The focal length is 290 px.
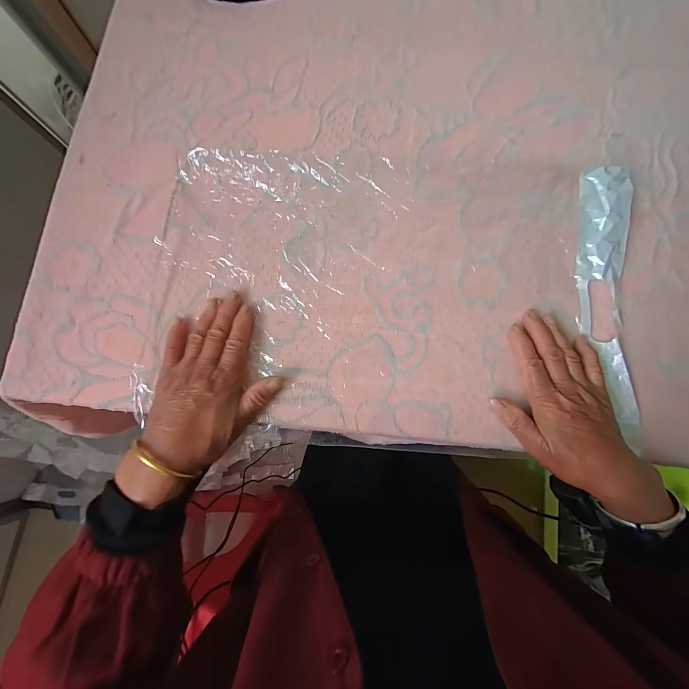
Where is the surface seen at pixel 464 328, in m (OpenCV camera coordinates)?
(0.125, -0.016, 0.307)

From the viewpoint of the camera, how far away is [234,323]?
28.9cm

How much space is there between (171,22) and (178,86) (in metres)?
0.098

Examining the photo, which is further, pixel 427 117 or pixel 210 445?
pixel 427 117

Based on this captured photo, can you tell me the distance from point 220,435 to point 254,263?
0.578ft

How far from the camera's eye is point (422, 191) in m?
0.331

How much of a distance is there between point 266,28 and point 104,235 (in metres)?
0.322

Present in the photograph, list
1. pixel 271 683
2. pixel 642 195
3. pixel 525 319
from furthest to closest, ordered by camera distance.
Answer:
1. pixel 642 195
2. pixel 525 319
3. pixel 271 683

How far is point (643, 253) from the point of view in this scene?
32.6cm

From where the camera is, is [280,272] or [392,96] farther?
[392,96]

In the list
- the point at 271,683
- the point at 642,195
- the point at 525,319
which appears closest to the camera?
the point at 271,683

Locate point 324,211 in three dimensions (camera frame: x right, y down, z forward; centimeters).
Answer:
(-2.3, -14.7, 32.4)

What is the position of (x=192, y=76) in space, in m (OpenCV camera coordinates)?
(-0.181, -0.319, 0.348)

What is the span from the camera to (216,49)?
1.168ft

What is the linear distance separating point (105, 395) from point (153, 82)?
360 millimetres

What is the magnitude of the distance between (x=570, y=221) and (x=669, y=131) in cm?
19.3

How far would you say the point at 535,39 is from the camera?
1.212ft

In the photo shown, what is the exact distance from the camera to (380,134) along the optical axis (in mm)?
344

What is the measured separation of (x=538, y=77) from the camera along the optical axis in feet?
1.176

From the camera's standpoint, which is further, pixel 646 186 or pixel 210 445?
pixel 646 186

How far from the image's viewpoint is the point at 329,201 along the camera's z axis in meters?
0.324

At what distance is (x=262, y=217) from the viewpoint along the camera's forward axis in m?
0.321

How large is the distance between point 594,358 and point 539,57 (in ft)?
1.236
